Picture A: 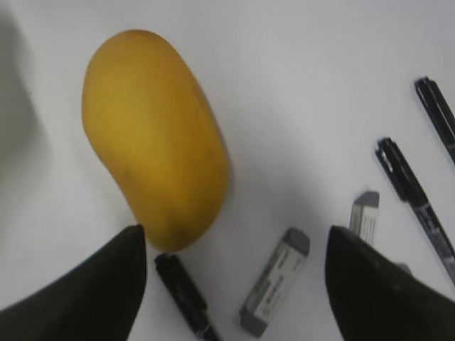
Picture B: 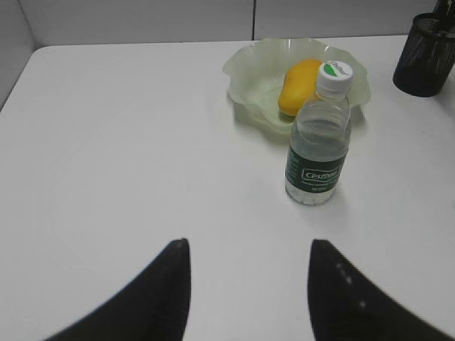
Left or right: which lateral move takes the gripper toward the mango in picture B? right
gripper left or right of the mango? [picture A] right
